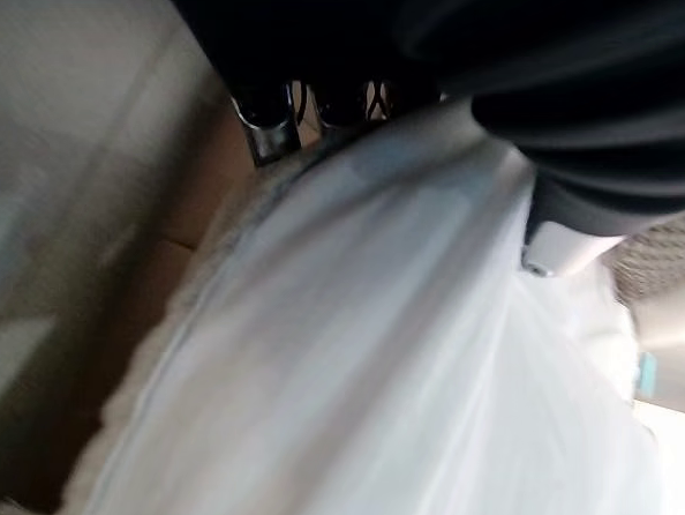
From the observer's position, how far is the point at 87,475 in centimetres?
13.0

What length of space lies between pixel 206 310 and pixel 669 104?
5.71 inches

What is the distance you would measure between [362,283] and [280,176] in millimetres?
53

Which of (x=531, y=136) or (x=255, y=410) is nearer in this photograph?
(x=531, y=136)

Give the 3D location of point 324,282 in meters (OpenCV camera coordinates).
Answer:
(-0.007, 0.010, 0.146)

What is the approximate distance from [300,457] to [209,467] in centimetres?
3.2

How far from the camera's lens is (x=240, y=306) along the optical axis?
146 millimetres

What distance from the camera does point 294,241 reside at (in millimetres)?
144

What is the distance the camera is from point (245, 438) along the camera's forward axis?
127 mm

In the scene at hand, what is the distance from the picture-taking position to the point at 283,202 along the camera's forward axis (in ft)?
0.476

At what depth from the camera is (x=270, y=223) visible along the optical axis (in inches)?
5.64

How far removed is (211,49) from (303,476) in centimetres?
15.2

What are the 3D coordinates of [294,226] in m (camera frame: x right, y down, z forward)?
(-0.019, -0.012, 0.145)

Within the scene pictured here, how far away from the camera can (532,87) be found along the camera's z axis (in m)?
0.075

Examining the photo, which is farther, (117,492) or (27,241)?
(27,241)

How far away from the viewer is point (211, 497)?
0.395 feet

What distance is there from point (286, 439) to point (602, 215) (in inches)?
5.20

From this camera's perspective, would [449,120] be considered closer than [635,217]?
No

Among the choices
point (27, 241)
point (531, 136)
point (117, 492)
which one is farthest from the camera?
point (27, 241)

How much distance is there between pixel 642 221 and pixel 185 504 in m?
0.173

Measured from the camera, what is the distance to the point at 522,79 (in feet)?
0.236

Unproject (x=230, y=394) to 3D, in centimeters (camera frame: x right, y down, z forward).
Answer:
(-4.3, 5.2, 13.6)

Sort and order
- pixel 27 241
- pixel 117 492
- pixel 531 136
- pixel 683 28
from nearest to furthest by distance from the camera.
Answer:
pixel 683 28 < pixel 531 136 < pixel 117 492 < pixel 27 241
